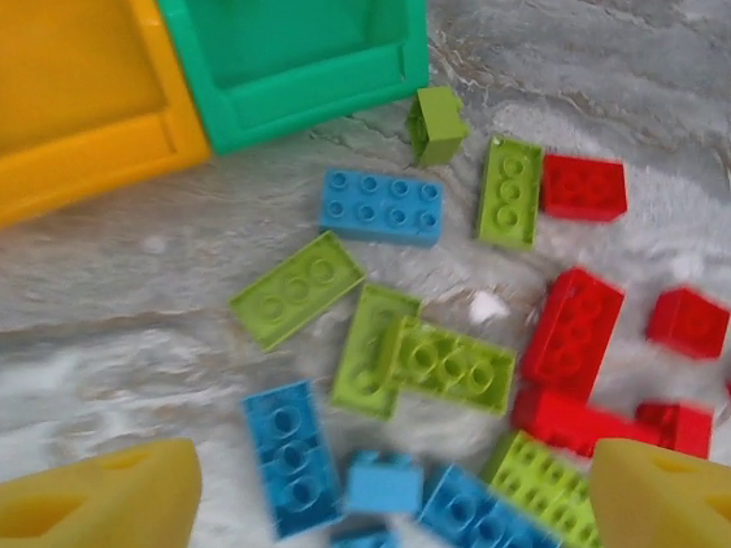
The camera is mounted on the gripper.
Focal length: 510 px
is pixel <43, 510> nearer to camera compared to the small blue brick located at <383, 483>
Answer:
Yes
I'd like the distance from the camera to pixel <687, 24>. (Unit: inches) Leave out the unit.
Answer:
13.7
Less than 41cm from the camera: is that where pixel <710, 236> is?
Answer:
Yes
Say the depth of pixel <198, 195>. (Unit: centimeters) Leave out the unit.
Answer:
27.7
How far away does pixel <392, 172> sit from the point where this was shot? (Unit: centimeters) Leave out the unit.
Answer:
29.4
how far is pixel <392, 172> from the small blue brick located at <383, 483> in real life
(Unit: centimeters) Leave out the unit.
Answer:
16.7
